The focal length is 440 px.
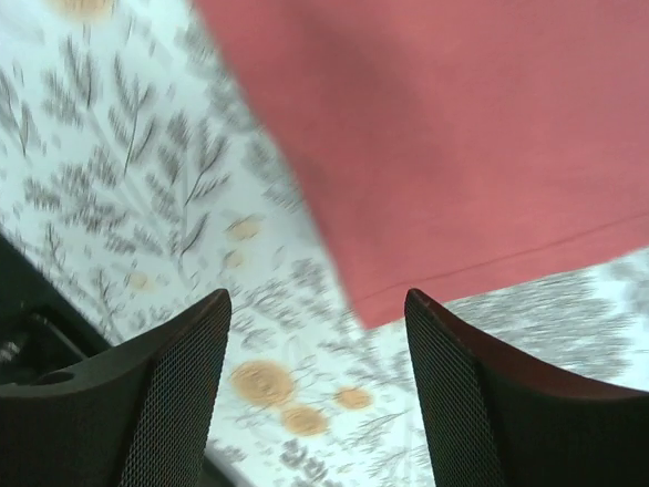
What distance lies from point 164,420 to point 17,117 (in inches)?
6.63

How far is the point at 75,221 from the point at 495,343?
20.1 centimetres

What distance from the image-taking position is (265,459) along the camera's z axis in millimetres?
303

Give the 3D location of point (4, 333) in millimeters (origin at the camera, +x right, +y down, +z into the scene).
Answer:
(-190, 54, 254)

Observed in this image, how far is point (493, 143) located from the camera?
18.2 cm

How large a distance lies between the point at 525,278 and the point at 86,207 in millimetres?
217

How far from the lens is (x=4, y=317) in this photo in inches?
9.72

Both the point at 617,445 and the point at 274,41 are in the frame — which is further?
the point at 274,41

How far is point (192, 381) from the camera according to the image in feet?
0.349

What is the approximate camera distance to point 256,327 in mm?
241

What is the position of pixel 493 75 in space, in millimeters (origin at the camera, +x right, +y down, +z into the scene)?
(66, -65, 169)

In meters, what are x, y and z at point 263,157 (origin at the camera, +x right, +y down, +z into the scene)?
(-0.027, -0.038, 0.191)

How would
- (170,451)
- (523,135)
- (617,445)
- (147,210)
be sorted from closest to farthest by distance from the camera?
(617,445) → (170,451) → (523,135) → (147,210)

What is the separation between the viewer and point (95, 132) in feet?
0.619

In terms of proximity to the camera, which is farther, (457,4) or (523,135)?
(523,135)

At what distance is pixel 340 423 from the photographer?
0.279 metres

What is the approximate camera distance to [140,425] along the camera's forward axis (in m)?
0.077

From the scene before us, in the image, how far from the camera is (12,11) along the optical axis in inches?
6.53

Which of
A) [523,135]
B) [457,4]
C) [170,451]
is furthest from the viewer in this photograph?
[523,135]

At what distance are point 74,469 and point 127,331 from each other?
204 millimetres

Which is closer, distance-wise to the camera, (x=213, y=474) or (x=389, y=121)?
(x=389, y=121)

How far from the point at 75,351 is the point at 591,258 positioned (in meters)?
0.288

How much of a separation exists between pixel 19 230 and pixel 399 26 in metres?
0.205
